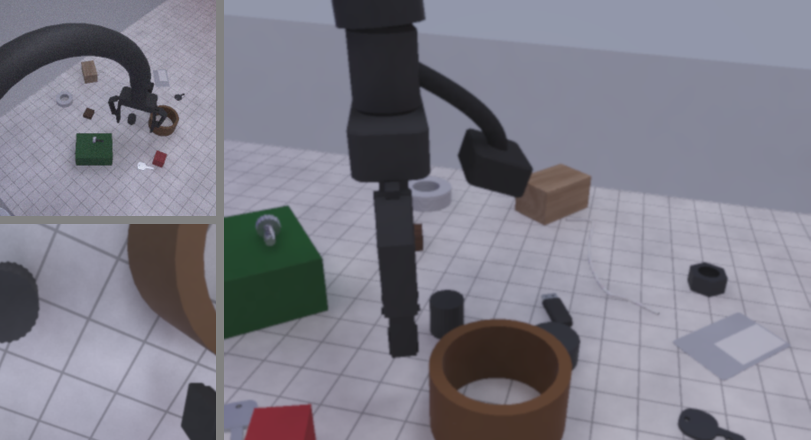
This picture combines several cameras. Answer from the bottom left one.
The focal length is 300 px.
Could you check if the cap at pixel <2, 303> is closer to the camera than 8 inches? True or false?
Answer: True.
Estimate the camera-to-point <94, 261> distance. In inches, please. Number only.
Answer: 5.4
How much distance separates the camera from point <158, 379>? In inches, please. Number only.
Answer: 6.5
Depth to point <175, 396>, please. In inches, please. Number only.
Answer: 6.7
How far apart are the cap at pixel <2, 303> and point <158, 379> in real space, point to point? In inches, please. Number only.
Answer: 3.7
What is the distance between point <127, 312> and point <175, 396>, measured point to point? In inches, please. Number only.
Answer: 2.2
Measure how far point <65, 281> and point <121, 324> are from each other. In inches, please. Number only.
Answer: 1.4
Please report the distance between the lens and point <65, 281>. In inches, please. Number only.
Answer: 5.4
